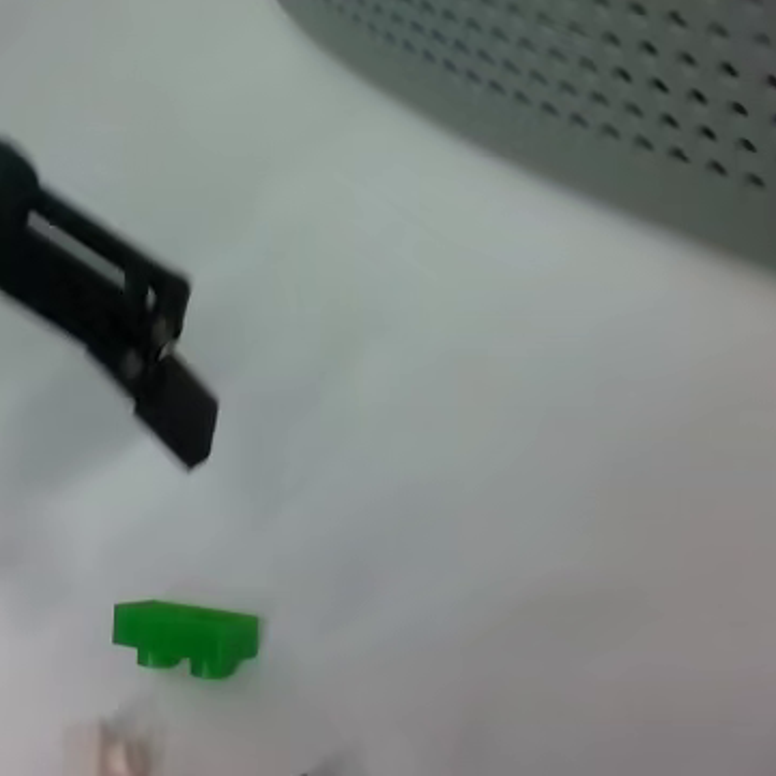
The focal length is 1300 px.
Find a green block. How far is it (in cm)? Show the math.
Position in the image: (170, 635)
Edge pixels: (114, 628), (256, 651)
Size in the image = √((256 − 114)² + (651 − 628)²) = 144 px
Actual size ≈ 3.4 cm
Depth = focal length × actual size ÷ size in the image = 1300 × 3.4 ÷ 144 = 30.7 cm
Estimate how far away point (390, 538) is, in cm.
30.9
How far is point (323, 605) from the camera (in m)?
0.304
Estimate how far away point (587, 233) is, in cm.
35.0
